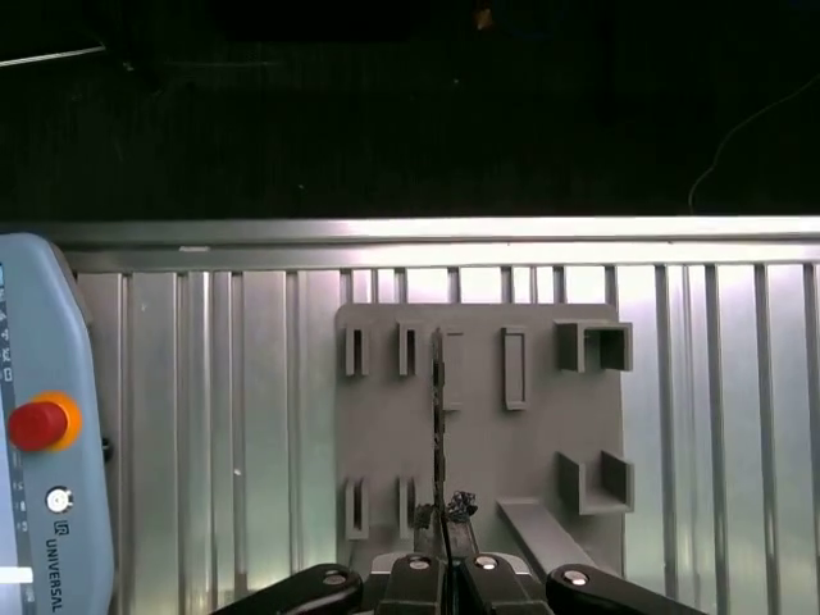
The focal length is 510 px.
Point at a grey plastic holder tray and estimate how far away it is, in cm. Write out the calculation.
Position in the image: (533, 442)
Endpoints: (337, 440), (622, 438)
Size in pixels = sqrt((622 - 337)^2 + (440 - 438)^2) = 285 px
Actual size: about 20.8 cm
Depth = focal length * actual size / size in pixels = 510 * 20.8 / 285 = 37.2 cm
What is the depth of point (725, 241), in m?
0.389
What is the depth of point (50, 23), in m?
1.121
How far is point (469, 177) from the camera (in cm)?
117.9
